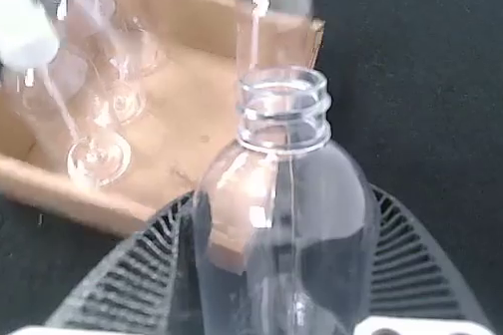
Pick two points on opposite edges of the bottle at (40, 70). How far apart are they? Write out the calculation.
Actual span ≈ 3.6 cm
Opposite edges: (6, 93), (73, 50)
Apparent span = √((73 - 6)² + (93 - 50)²) = 80 px
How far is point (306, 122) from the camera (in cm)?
9.8
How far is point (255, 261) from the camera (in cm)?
9.9
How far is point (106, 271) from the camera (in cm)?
9.3
